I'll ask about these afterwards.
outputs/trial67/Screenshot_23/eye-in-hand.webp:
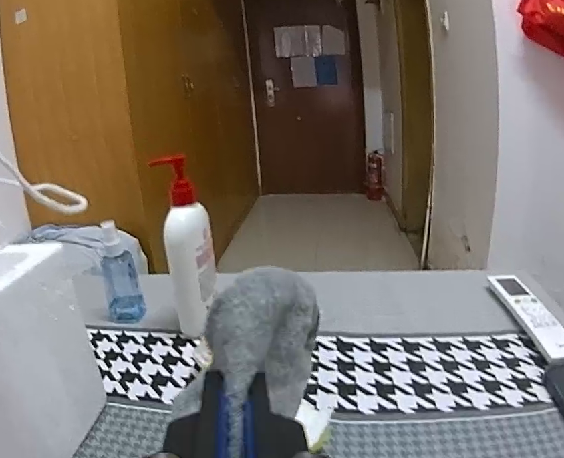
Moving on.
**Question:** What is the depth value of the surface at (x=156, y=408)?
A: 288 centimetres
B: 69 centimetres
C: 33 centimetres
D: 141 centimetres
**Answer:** C: 33 centimetres

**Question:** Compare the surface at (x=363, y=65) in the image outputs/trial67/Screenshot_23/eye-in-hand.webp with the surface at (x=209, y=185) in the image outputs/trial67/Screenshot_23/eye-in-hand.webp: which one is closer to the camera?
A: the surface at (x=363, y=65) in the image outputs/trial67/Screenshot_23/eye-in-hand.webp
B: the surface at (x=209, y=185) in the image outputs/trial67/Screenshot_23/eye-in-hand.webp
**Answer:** B: the surface at (x=209, y=185) in the image outputs/trial67/Screenshot_23/eye-in-hand.webp

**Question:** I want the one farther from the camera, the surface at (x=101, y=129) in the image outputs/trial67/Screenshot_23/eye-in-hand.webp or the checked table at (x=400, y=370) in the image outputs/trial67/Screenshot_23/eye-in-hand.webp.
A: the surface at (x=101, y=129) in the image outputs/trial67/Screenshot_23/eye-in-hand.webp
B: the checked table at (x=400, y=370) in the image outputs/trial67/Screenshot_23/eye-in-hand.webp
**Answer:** A: the surface at (x=101, y=129) in the image outputs/trial67/Screenshot_23/eye-in-hand.webp

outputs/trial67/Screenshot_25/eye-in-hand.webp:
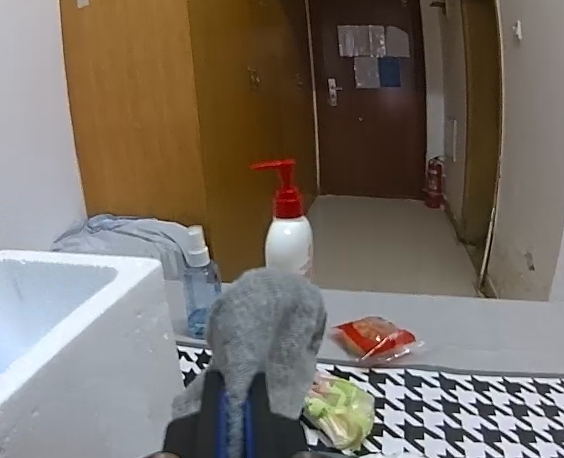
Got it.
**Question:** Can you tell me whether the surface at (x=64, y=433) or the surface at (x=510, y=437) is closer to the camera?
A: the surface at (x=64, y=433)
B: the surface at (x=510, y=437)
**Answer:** A: the surface at (x=64, y=433)

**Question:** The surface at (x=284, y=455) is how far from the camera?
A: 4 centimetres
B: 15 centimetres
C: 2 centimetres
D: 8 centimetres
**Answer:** D: 8 centimetres

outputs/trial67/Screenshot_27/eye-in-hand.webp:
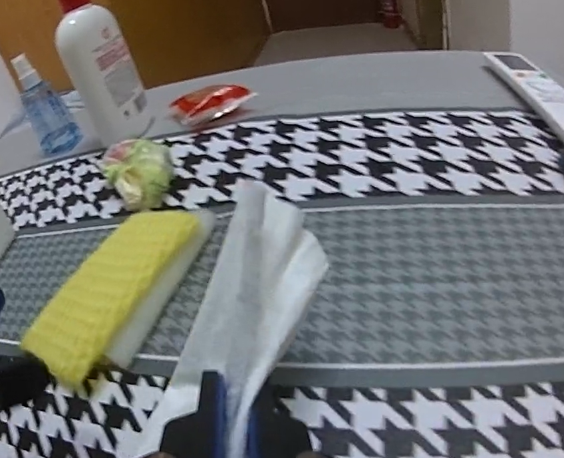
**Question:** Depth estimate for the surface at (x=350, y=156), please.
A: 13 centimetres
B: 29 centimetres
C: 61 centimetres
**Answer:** B: 29 centimetres

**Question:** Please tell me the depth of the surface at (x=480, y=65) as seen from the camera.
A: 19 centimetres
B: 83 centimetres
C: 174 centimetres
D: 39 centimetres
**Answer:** D: 39 centimetres

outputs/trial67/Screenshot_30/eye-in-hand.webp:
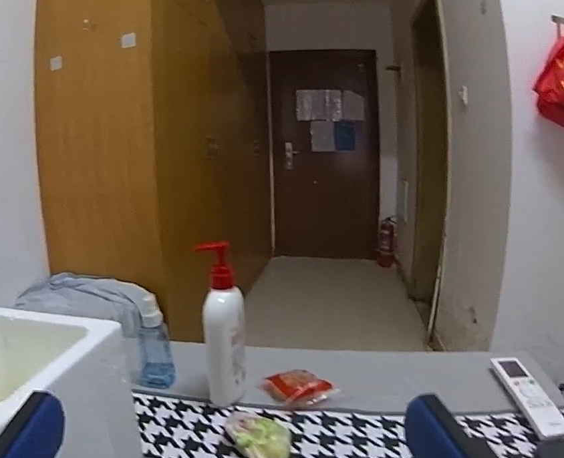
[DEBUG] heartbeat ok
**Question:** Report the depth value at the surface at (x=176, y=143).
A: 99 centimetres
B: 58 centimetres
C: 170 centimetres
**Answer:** C: 170 centimetres

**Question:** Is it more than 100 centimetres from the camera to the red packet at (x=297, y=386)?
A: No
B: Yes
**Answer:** A: No

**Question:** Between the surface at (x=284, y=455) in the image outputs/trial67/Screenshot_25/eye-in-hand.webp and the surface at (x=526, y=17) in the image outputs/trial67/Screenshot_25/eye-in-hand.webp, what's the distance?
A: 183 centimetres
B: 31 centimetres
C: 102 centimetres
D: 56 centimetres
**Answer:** A: 183 centimetres

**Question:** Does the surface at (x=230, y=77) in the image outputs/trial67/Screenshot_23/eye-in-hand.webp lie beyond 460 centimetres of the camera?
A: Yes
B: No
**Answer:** B: No

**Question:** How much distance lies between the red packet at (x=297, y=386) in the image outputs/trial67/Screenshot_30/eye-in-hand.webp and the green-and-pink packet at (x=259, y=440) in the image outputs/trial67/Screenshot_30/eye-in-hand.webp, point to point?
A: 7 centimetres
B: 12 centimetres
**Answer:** B: 12 centimetres

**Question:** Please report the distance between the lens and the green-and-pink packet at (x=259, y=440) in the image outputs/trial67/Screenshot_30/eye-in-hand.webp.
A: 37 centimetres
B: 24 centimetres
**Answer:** A: 37 centimetres

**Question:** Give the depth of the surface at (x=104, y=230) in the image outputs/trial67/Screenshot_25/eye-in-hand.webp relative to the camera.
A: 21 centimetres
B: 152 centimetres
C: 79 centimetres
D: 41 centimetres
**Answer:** B: 152 centimetres

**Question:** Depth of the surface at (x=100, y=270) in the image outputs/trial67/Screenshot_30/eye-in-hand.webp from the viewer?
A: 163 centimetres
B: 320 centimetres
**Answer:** A: 163 centimetres

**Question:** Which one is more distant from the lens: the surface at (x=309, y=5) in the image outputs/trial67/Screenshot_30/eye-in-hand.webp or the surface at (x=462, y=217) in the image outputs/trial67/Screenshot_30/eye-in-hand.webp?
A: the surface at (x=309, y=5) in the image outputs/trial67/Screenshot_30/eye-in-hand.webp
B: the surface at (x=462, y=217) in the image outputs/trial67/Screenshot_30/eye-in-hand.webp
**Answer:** A: the surface at (x=309, y=5) in the image outputs/trial67/Screenshot_30/eye-in-hand.webp

